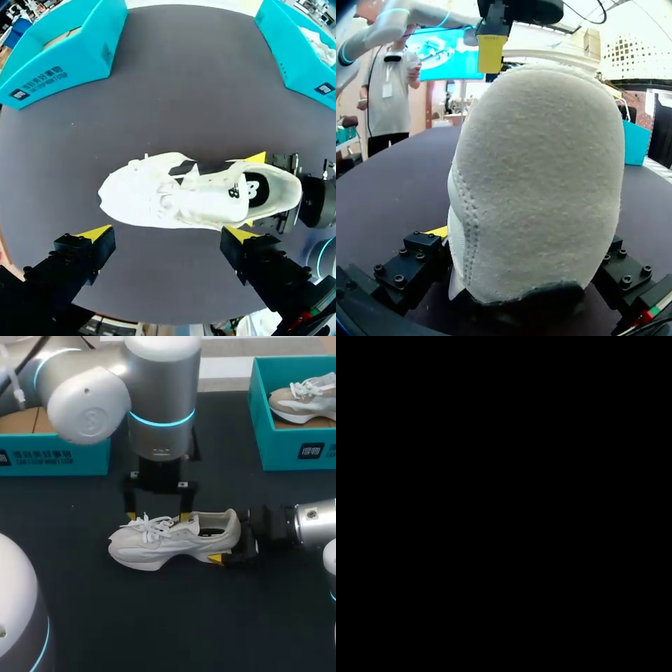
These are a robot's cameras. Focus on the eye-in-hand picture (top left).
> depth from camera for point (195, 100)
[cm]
25.2
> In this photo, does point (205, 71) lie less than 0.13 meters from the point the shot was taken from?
No
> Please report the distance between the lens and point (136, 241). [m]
0.255
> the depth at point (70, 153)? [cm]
26.3
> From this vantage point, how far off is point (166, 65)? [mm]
255
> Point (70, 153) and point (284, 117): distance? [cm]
46.5
